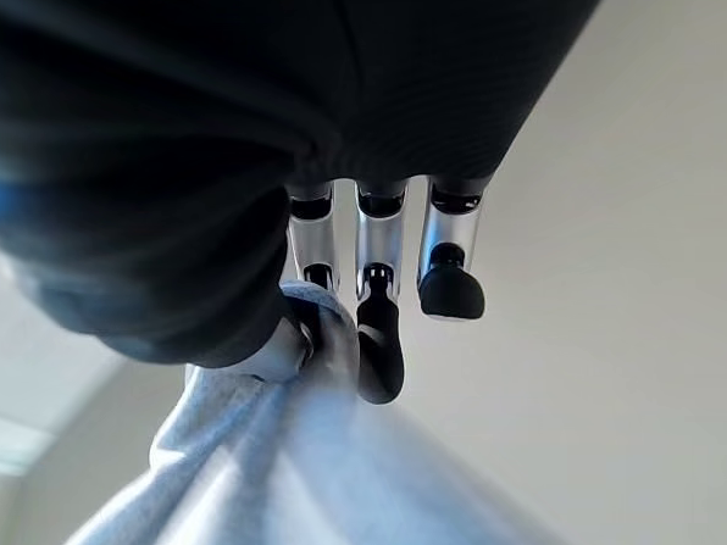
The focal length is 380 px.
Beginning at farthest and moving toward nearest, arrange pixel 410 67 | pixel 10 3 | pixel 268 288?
pixel 268 288 → pixel 410 67 → pixel 10 3

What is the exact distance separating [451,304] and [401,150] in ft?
0.25

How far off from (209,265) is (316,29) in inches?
1.46

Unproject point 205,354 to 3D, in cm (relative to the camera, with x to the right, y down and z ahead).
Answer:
(-3.3, 1.7, 8.0)

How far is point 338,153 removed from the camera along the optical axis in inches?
2.96

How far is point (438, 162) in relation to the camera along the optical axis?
87mm

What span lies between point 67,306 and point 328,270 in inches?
4.46

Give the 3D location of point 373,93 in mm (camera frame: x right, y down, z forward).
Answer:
(2, -29, 63)

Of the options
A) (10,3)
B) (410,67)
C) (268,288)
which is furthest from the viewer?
(268,288)

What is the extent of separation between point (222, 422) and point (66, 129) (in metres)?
0.11

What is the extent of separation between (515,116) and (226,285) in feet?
0.20

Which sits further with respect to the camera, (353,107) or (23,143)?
(353,107)

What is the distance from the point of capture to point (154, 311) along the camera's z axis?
0.06 m

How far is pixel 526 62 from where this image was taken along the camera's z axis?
0.06 metres

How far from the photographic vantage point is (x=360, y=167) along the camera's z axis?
0.08 metres

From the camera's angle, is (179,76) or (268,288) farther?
(268,288)

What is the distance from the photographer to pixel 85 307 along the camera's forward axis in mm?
59

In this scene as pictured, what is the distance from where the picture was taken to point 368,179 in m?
0.09

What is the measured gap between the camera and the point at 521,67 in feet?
0.21

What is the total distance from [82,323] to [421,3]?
2.89 inches

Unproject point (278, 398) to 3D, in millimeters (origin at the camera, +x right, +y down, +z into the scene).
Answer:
(-30, 44, 132)

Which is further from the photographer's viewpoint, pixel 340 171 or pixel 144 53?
pixel 340 171

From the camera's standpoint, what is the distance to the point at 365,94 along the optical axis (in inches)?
2.45
